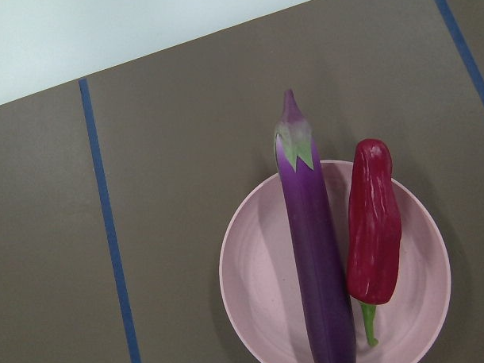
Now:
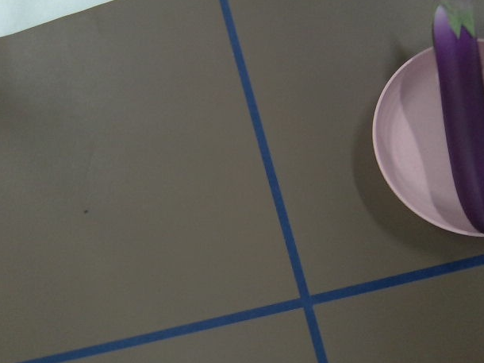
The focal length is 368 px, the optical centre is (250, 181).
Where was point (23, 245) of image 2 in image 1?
out of view
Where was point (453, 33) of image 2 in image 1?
[290, 165]
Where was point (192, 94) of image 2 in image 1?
[49, 211]
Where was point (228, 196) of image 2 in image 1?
[78, 328]
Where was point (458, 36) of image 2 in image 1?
[294, 169]
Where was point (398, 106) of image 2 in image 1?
[257, 230]
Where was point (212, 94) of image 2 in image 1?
[69, 211]
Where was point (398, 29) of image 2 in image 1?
[262, 142]
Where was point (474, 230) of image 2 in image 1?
out of view
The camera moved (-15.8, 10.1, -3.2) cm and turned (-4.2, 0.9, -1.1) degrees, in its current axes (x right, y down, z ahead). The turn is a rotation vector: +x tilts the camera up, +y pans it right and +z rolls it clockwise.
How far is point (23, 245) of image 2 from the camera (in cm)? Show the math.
Match in image 1: out of view, so can't triangulate
Depth ~ 43.1 cm
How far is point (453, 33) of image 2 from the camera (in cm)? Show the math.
Match in image 1: (290, 165)
Lens distortion: small
With the camera's turn undone = (290, 165) rotated by (4.2, -0.9, 1.1) degrees = (285, 139)
Shift in x = 285 - 453 = -168 px
Pixels from centre = 285 - 250 = 35 px
Depth = (focal length * move right - pixels from centre * move ahead) / shift = (368 * (-15.8) - 35 * (-3.2)) / (-168) = (-5814.4 - (-112)) / (-168) = -5702.4 / (-168) = 33.9 cm
